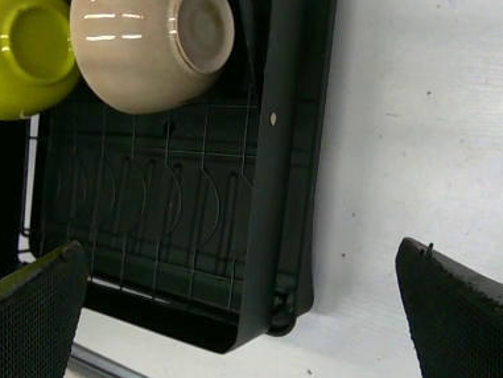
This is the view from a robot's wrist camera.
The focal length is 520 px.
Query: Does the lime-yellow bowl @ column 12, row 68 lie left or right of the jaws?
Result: Left
